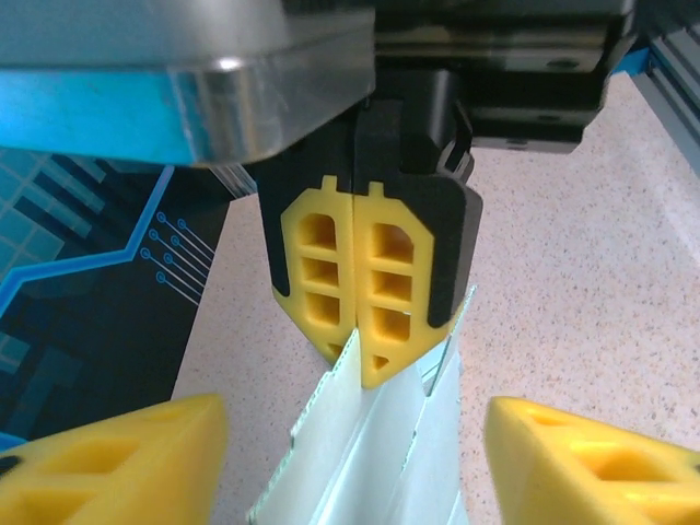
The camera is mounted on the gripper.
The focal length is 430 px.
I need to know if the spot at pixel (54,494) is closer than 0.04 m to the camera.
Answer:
No
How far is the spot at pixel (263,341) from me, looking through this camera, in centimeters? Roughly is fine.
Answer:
Around 60 cm.
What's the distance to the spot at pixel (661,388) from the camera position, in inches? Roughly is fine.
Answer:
14 in from the camera.
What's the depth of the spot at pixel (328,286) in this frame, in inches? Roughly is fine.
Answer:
Approximately 4 in.
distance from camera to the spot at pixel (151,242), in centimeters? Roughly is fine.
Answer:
The depth is 65 cm.
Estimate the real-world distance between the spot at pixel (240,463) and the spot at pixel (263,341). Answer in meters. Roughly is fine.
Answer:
Just about 0.16 m.
